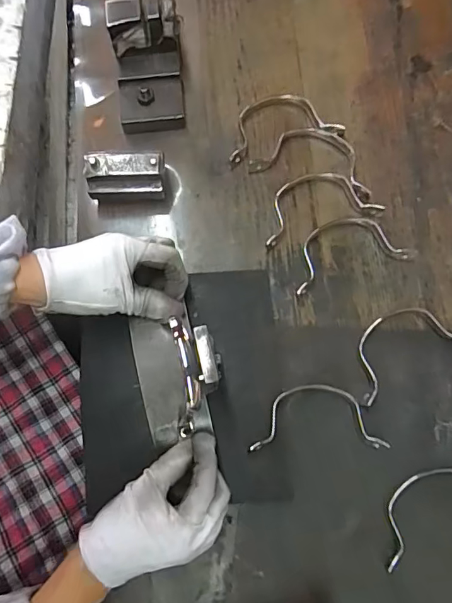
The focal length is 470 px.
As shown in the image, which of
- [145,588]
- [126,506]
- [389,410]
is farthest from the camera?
[389,410]

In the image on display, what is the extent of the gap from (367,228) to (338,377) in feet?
0.489

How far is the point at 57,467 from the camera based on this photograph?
43.6 centimetres

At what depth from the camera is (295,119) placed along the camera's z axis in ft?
1.602

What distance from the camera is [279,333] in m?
0.441

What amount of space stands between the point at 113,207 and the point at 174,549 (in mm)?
314

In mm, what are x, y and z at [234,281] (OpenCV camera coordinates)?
(7, -19, 447)

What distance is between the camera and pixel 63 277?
0.349 metres

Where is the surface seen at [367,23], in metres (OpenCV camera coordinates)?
(0.149, -0.296, 0.523)

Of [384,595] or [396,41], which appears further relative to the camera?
[396,41]

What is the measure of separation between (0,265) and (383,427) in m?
0.350

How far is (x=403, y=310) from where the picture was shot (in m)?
0.449

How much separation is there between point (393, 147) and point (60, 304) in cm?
36.5

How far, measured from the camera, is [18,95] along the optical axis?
17.49 inches

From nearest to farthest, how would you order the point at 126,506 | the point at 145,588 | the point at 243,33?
1. the point at 126,506
2. the point at 145,588
3. the point at 243,33

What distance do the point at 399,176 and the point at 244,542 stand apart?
37.9 cm

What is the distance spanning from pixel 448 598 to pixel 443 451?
118mm

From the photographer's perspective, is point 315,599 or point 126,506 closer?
point 126,506

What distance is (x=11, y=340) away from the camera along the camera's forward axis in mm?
481

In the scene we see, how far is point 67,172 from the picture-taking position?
695mm

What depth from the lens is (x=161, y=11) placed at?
1.384ft

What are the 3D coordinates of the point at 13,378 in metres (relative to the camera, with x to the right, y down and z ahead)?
(-0.222, 0.081, 0.469)

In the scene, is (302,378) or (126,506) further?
(302,378)
